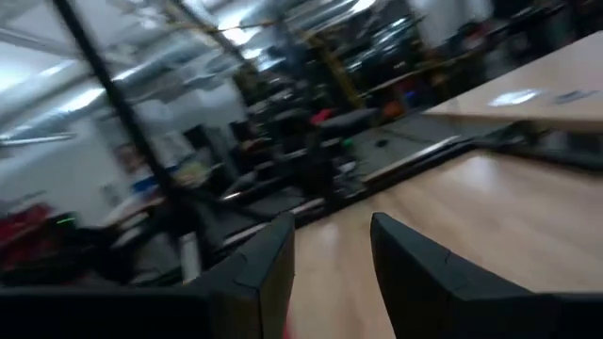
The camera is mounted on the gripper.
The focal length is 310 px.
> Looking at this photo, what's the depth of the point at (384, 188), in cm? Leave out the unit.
72.4
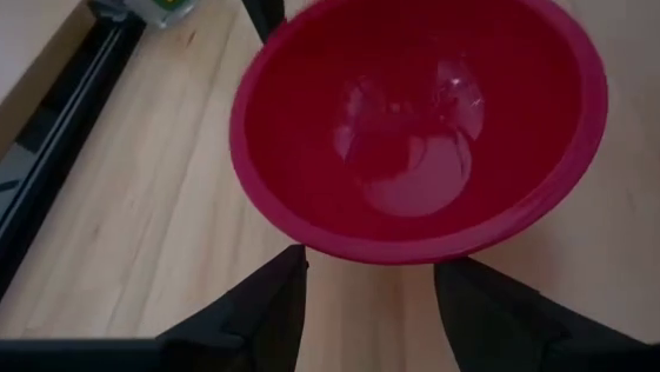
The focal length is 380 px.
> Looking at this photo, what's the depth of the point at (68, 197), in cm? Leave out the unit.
31.1
